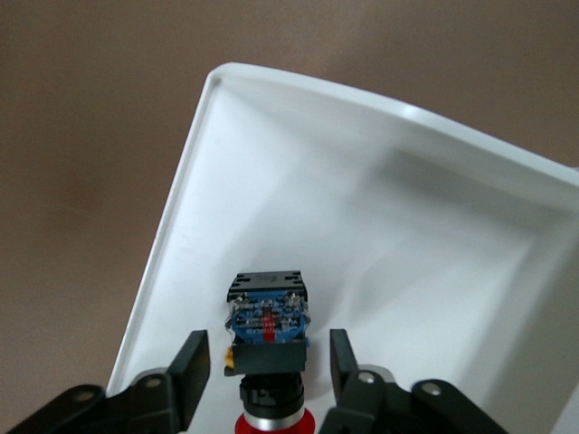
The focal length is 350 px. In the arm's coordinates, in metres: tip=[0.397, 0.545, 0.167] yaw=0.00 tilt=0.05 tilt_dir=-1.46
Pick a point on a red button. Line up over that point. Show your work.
Red button: pixel (268, 337)
Where the gripper would land: (268, 345)
Gap right in the picture ≈ 0.001 m
Gap up in the picture ≈ 0.011 m
Picture right, in the arm's axes = (cos(yaw), sin(yaw)) = (cos(0.00), sin(0.00)) = (1.000, 0.000)
Picture up, in the arm's axes = (-sin(yaw), cos(yaw)) = (0.000, 1.000)
Move = gap right × picture right + gap up × picture up = 0.001 × (1.000, 0.000) + 0.011 × (0.000, 1.000) = (0.001, 0.011) m
Target = tip + move = (0.397, 0.545) + (0.001, 0.011) = (0.398, 0.556) m
Distance to move = √(0.001² + 0.011²) = 0.011 m
Lined up before moving (within 0.02 m)? 0.011 < 0.02, so yes
